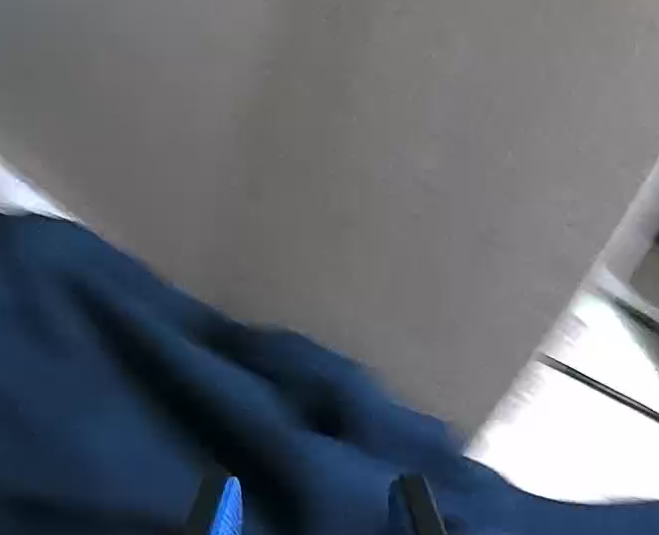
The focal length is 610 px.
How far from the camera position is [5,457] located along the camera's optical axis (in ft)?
0.542

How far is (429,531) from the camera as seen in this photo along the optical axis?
9.3 centimetres

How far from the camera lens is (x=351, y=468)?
7.22 inches

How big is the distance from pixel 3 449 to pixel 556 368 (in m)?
0.227

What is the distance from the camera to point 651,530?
19.2 cm

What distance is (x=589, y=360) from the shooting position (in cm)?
26.7

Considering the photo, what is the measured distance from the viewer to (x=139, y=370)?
20.1cm

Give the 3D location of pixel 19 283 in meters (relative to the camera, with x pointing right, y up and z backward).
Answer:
(-0.116, -0.004, -0.210)

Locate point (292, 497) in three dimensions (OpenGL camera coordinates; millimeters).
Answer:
(-11, -70, -177)

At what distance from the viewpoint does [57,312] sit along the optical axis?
207 mm

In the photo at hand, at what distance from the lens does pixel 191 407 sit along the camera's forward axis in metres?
0.194

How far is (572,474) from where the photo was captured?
0.741 ft

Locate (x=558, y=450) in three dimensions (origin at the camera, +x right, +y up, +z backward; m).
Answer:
(0.095, -0.074, -0.232)
